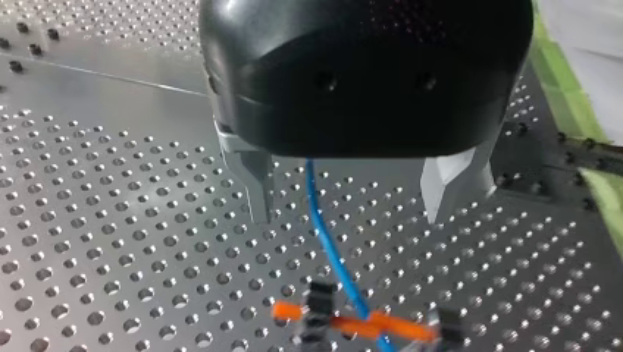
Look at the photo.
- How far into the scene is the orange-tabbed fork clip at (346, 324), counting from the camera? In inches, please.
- ~3.6 in
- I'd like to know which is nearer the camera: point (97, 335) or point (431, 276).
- Point (97, 335)
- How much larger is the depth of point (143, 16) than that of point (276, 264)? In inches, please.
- ~7.5 in
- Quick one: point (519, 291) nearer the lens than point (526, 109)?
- Yes
